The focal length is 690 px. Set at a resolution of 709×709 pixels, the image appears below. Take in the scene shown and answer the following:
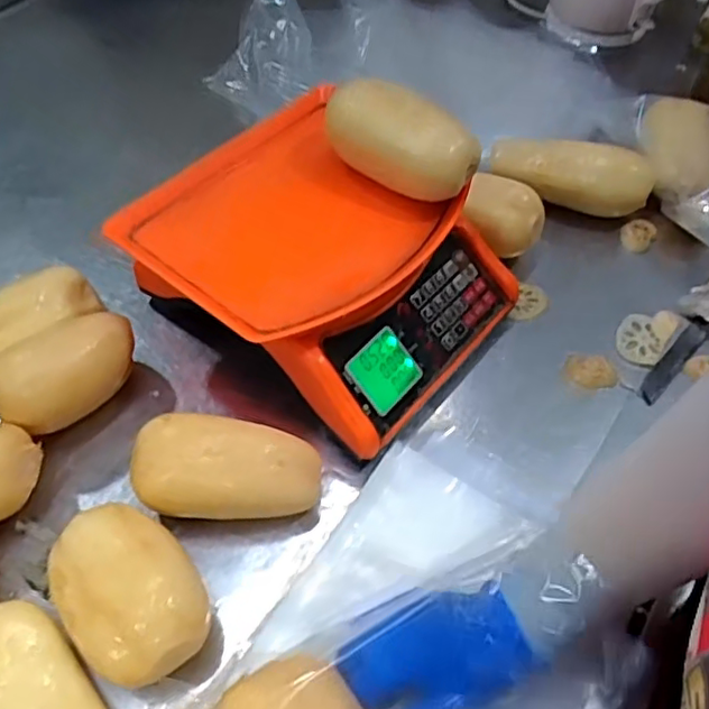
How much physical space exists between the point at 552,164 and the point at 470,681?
0.520 metres

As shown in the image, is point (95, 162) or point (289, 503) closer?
point (289, 503)

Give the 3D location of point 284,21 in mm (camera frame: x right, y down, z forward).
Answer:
(-87, -413, 851)

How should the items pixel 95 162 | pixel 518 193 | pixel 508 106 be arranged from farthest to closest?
pixel 508 106
pixel 95 162
pixel 518 193

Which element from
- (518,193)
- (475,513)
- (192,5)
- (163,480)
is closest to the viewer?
(163,480)

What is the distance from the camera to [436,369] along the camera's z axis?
599mm

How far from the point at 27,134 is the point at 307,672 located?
73.0 centimetres

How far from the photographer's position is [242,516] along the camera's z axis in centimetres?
52.6

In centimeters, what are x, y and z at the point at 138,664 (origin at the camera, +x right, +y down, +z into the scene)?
(-13.6, 19.6, 43.9)

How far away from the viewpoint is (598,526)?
0.461 meters

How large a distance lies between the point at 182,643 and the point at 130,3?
37.58 inches

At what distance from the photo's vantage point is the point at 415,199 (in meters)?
0.588

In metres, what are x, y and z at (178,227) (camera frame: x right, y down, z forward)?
(-0.154, -0.112, 0.603)

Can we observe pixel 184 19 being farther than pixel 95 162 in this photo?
Yes

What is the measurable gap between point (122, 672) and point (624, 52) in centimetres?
97.8

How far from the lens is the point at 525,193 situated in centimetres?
67.7

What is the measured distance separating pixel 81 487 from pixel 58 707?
173 mm

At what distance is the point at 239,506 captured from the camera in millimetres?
516

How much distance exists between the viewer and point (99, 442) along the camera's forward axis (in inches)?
22.94

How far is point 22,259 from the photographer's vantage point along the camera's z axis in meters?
0.715

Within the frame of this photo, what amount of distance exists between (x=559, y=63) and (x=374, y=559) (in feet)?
2.370

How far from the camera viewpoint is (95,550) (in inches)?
18.34

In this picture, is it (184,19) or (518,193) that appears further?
(184,19)
